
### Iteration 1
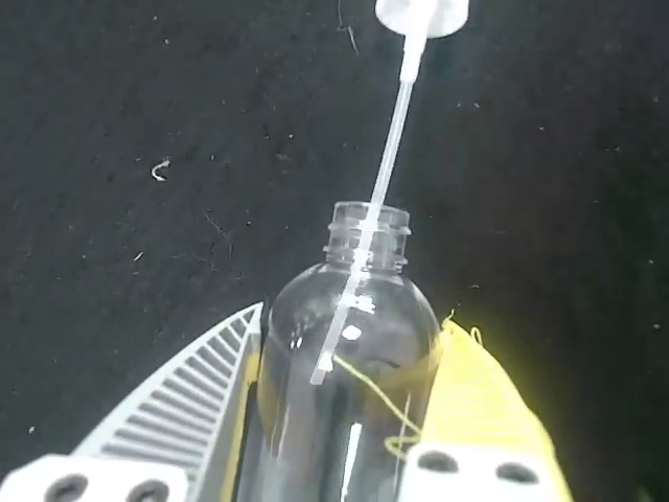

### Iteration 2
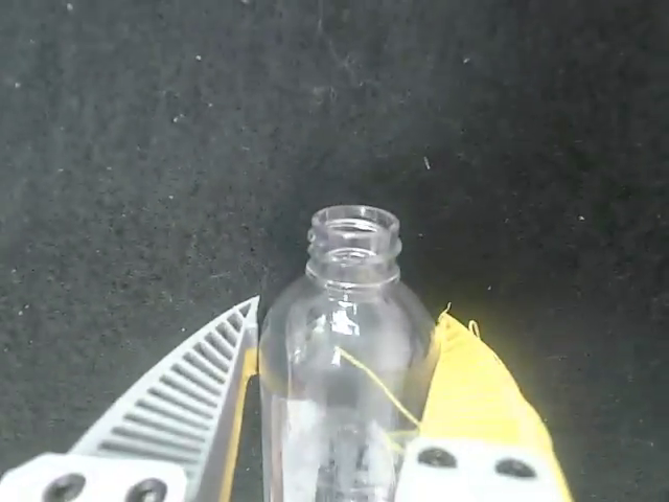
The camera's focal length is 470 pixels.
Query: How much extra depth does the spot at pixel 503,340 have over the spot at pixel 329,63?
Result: 2.7 centimetres.
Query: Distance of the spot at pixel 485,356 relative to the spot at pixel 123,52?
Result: 11.2 centimetres.
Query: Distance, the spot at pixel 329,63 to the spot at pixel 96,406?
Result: 13.3 centimetres.
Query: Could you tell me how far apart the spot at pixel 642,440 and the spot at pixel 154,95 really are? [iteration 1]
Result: 17.7 centimetres.
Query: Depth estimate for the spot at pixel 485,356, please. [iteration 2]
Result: 10.9 centimetres.
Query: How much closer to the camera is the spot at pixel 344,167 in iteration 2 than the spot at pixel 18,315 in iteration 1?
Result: 3.7 centimetres.
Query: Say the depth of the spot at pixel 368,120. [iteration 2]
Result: 11.9 centimetres.
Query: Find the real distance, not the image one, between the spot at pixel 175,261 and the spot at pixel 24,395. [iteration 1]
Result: 7.3 centimetres.
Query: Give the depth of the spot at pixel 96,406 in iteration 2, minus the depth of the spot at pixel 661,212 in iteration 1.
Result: 2.8 centimetres.
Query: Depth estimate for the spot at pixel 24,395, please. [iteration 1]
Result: 16.3 centimetres.
